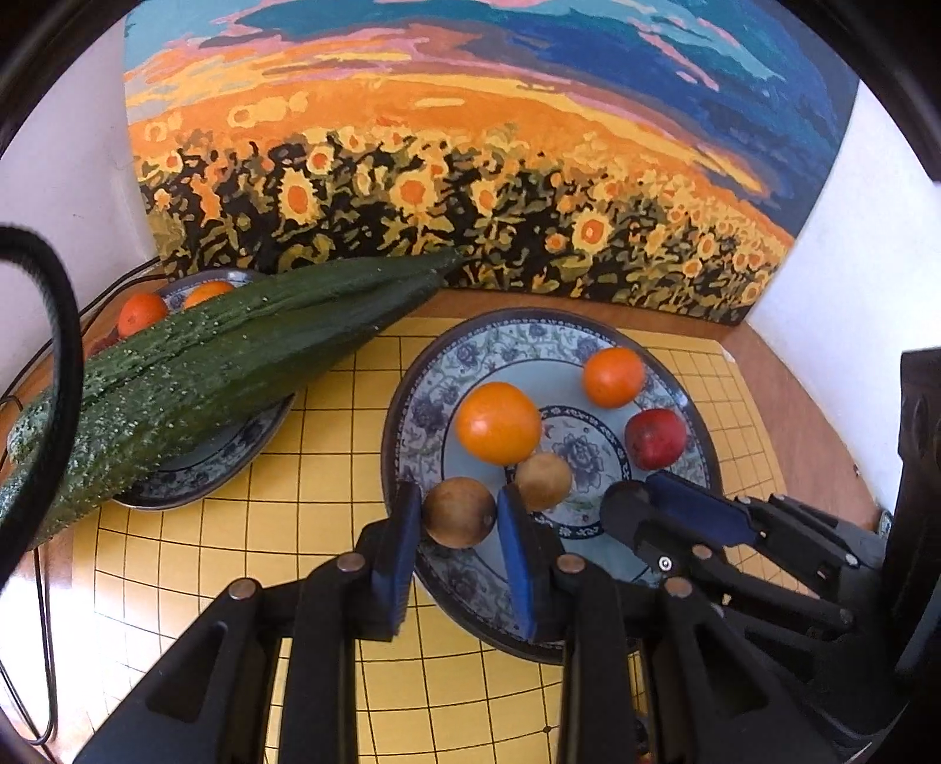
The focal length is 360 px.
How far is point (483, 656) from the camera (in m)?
0.12
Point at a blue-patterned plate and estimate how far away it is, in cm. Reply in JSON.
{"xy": [530, 348], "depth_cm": 19.1}
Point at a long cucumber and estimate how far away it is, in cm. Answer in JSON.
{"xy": [312, 285], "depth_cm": 14.1}
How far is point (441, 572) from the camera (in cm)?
12.1
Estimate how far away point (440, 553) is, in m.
0.13
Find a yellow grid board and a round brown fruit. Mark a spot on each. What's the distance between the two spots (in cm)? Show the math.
Yellow grid board: pixel (439, 696), depth ≈ 10.6 cm
Round brown fruit: pixel (459, 510), depth ≈ 11.4 cm
Gap in the image plane ≈ 8.0 cm
Depth gap = 11.4 - 10.6 = 0.8 cm
Distance = √(gap in the image plane² + depth gap²) = √(8.0² + 0.8²) = 8.0 cm
